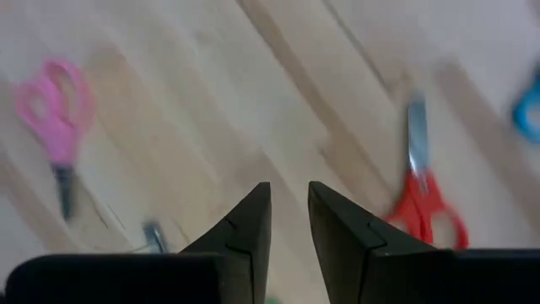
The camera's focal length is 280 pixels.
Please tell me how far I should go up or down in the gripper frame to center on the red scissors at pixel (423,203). Shift 1.6 inches down to line up.
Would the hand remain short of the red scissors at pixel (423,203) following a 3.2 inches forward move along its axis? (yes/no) no
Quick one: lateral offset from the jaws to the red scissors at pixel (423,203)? My estimate is 3.6 inches to the right.
